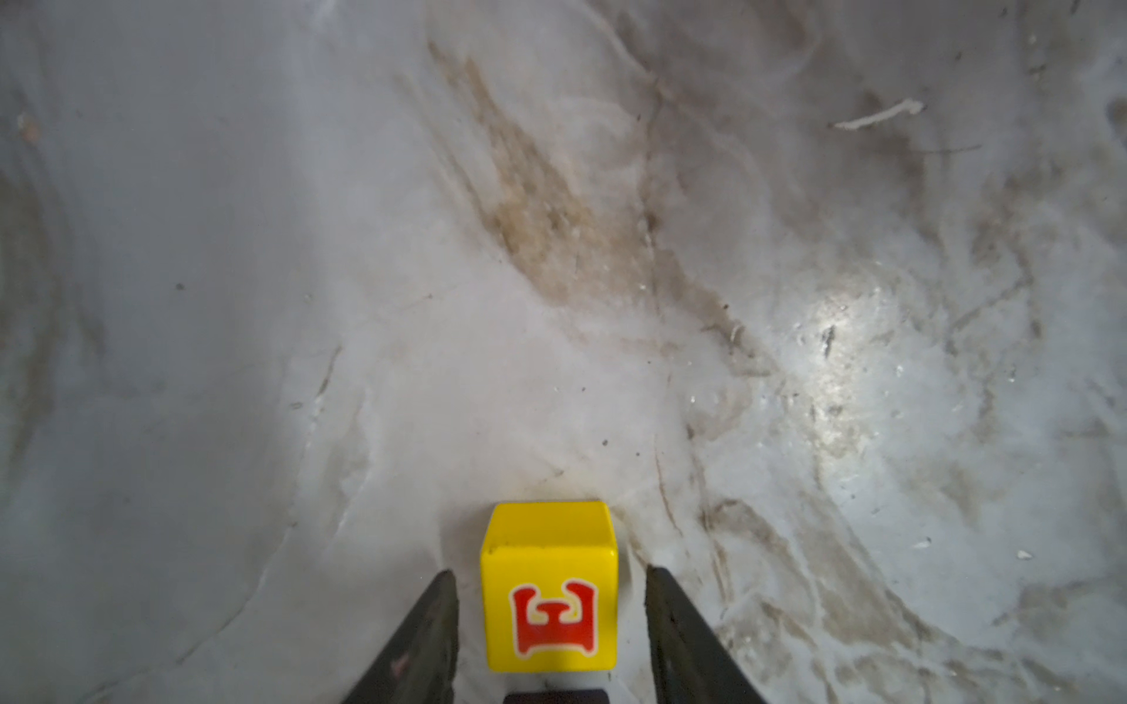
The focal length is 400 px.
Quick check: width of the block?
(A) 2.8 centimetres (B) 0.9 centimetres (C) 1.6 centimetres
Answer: A
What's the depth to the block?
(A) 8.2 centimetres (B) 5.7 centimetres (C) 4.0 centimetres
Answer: A
